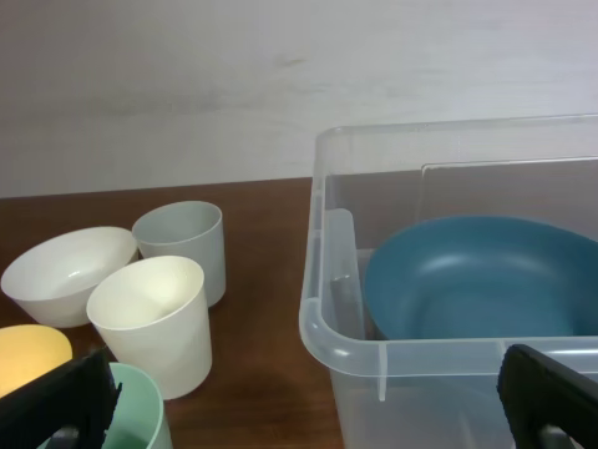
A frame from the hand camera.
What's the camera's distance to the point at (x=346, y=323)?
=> 17.6 centimetres.
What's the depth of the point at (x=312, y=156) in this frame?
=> 61.8 centimetres.
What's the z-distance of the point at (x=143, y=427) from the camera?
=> 22.8 centimetres.
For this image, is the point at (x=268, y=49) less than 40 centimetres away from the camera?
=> No.
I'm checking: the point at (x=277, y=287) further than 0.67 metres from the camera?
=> No.
